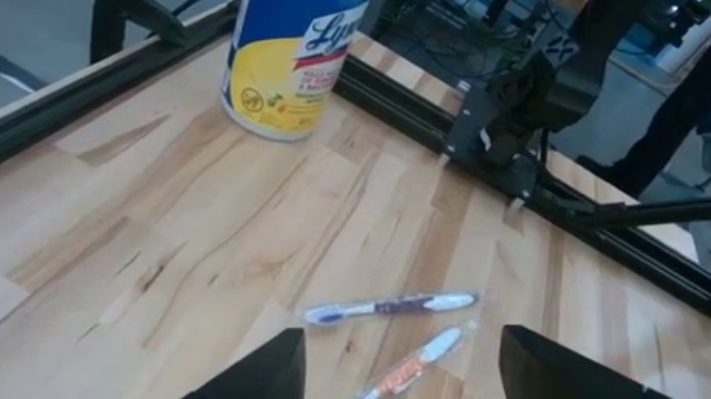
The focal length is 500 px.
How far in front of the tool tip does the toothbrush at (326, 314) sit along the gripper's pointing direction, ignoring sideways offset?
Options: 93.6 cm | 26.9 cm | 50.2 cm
26.9 cm
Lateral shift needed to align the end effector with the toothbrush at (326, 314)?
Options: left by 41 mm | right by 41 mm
left by 41 mm
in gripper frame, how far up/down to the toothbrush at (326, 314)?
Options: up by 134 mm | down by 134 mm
down by 134 mm
